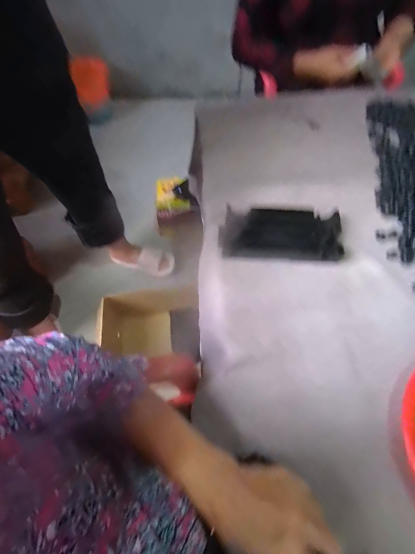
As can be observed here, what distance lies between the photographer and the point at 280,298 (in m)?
0.424

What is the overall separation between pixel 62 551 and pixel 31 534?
1.07 inches

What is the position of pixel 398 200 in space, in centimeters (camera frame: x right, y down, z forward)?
(36.1, -14.4, 51.7)

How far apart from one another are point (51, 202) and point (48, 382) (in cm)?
111.2

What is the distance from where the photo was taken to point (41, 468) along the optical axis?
21.5 centimetres

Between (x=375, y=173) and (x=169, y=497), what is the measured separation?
0.647m

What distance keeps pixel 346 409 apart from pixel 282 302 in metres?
0.167

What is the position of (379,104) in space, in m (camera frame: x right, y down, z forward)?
(0.412, -0.412, 0.659)

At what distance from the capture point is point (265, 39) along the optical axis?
31.33 inches

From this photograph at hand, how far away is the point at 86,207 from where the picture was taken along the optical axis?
0.736 metres

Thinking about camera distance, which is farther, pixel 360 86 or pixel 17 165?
pixel 17 165

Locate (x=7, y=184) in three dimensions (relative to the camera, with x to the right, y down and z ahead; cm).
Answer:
(-75.8, -35.0, 105.6)

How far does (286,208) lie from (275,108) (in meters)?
0.289

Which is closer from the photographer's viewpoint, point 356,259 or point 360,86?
point 356,259

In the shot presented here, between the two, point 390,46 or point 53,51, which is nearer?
point 53,51

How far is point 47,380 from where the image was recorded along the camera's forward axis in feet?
0.863

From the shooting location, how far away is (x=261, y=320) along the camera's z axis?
0.415 meters

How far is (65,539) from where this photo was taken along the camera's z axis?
194mm

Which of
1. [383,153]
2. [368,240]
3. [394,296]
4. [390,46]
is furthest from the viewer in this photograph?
[390,46]

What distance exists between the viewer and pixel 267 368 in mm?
399

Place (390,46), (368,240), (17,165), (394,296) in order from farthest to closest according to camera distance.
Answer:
(17,165), (390,46), (368,240), (394,296)

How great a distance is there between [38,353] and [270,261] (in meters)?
0.338

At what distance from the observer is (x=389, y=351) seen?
39.2cm
